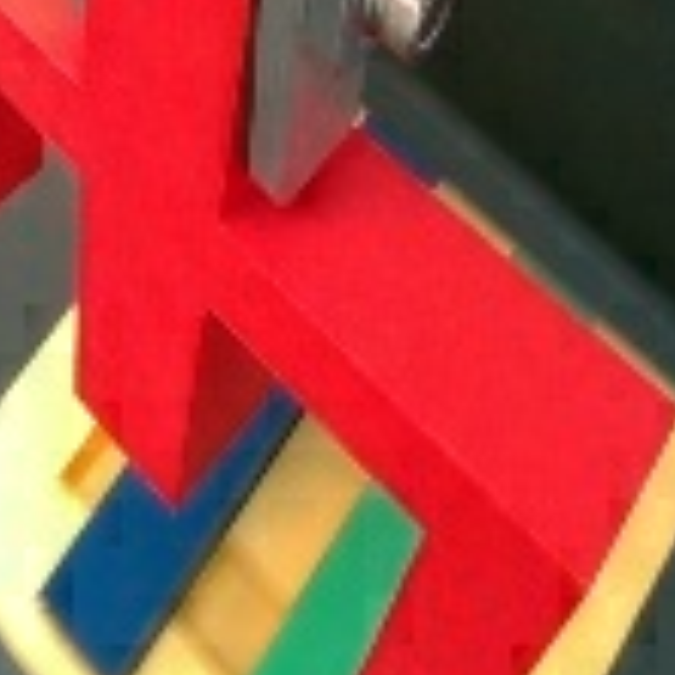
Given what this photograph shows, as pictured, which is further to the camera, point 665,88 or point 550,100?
point 550,100

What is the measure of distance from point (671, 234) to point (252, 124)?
1.218ft

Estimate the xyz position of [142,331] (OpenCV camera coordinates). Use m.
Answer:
(-0.036, -0.001, 0.175)

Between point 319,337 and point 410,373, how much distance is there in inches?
0.54

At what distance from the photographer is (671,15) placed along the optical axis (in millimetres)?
414

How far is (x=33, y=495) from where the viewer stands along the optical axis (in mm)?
375

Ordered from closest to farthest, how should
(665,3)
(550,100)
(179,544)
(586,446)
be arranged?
(586,446), (179,544), (665,3), (550,100)

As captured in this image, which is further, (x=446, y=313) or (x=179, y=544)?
(x=179, y=544)

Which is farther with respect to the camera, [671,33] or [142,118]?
[671,33]

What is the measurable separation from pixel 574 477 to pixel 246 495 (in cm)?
24.4

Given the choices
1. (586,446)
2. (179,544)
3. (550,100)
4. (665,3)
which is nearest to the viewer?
(586,446)

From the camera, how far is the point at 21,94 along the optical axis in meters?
0.165

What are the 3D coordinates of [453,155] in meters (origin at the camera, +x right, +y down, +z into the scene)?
(0.058, -0.072, 0.512)

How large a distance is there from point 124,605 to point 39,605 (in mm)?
33

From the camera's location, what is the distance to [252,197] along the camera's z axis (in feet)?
0.492

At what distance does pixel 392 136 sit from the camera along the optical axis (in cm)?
51.0

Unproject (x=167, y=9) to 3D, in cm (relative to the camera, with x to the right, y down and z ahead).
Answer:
(-2.4, -3.5, 13.2)

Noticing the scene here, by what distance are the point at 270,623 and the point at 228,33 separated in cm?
29.5

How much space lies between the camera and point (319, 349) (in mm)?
145

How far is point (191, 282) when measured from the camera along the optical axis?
15.9 centimetres

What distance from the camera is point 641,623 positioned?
0.446 meters

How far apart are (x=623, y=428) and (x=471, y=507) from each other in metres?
0.024

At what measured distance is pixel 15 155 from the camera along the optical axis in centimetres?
22.0
